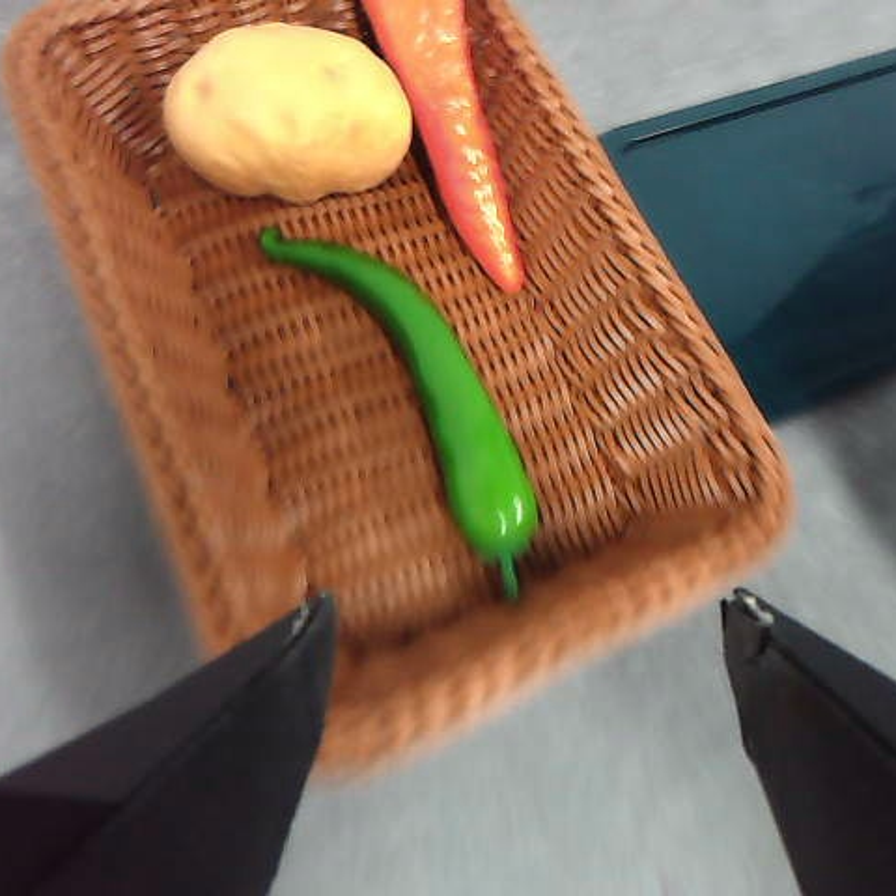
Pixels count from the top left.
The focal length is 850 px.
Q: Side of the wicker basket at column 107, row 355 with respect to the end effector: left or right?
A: Left.
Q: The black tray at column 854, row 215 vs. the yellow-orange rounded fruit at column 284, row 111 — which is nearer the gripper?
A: The yellow-orange rounded fruit.
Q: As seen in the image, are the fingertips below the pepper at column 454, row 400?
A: Yep.
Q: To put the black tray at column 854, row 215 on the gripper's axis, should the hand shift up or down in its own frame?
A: Up.
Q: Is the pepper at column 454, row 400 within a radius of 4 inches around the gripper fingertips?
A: Nope.
